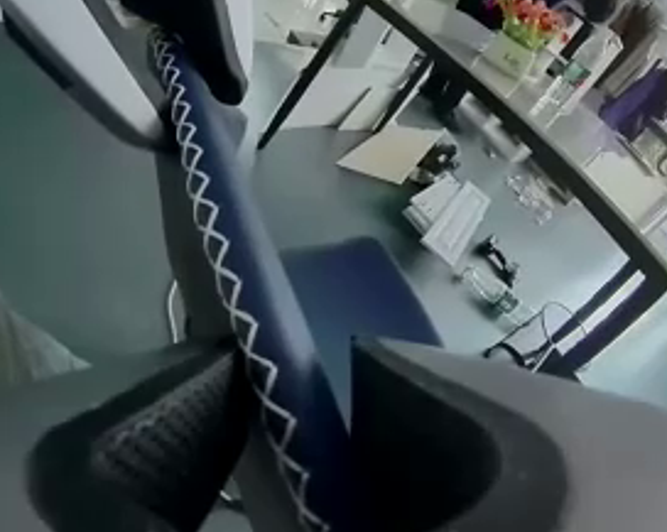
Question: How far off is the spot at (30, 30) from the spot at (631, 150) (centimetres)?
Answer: 135.3cm

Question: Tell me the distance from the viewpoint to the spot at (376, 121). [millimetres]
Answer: 1703mm

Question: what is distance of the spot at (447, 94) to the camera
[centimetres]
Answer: 218.3cm

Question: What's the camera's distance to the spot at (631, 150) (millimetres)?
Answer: 945mm

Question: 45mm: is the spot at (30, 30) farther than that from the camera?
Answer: Yes

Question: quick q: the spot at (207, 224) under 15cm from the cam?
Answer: Yes

